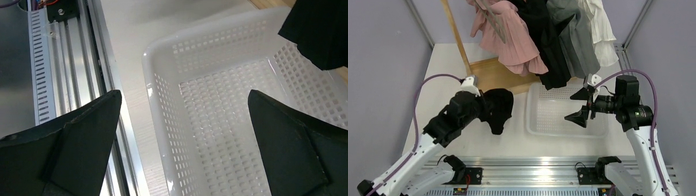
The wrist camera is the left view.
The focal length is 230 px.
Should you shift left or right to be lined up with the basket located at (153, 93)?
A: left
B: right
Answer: A: left
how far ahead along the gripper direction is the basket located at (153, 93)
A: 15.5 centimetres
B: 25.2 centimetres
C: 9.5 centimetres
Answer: C: 9.5 centimetres
